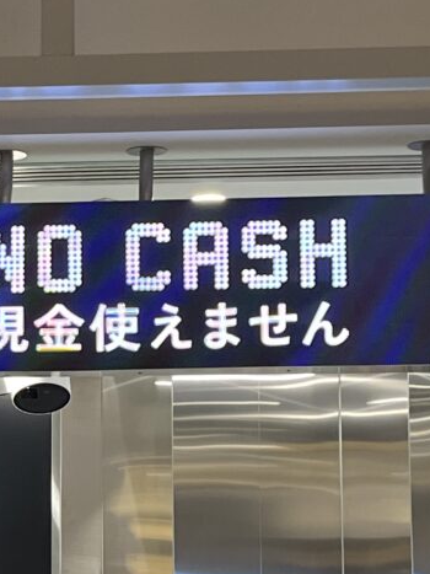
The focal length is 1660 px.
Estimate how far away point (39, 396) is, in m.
4.77
